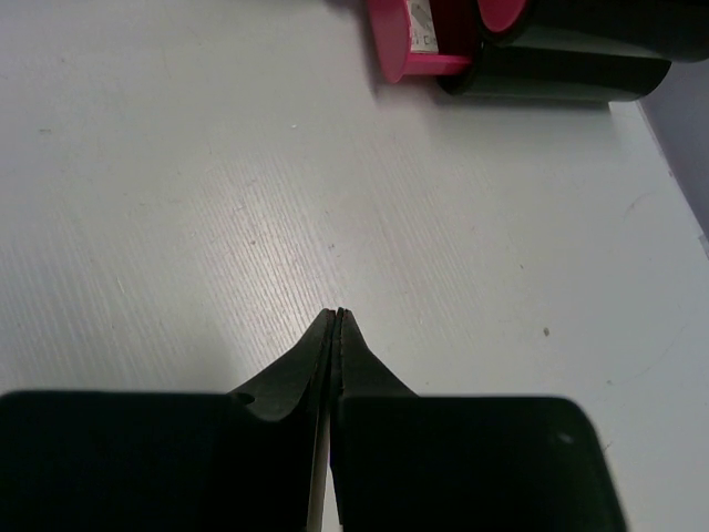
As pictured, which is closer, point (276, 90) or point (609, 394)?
point (276, 90)

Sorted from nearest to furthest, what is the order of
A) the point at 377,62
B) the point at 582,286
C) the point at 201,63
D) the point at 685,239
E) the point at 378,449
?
1. the point at 378,449
2. the point at 201,63
3. the point at 377,62
4. the point at 582,286
5. the point at 685,239

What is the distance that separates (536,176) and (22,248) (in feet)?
1.23

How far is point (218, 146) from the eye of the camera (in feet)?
0.95

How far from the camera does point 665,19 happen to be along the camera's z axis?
0.29 metres

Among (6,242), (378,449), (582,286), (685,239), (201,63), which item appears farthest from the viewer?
(685,239)

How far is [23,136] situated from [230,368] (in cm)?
18.4

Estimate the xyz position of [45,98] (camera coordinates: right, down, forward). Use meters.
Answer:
(-0.188, -0.106, 0.261)

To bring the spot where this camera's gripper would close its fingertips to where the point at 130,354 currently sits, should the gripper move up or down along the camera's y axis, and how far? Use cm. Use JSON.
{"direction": "down", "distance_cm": 3.1}

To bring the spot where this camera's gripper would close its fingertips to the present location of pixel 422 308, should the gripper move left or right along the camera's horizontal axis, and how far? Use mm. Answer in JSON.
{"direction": "right", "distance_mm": 55}

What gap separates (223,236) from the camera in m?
0.28

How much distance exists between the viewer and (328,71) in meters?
0.33

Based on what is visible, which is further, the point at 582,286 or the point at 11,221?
the point at 582,286

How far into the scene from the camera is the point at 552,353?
13.52 inches

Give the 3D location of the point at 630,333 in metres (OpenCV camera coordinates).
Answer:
(0.240, 0.052, 0.373)

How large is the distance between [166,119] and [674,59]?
1.255 feet

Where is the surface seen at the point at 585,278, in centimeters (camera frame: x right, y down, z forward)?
(19.7, 0.5, 36.8)

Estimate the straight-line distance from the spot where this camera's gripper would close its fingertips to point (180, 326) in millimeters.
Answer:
151

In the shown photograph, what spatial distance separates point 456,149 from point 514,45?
86 mm

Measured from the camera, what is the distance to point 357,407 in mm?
34

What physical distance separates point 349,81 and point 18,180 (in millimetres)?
227

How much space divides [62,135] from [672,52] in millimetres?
431

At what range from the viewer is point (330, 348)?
108mm

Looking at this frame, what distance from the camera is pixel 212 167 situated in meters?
0.28

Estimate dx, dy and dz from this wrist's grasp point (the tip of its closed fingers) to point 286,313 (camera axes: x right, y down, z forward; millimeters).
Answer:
(-38, 10, 134)

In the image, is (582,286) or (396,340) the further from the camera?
(582,286)

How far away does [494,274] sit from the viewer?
34.0 cm
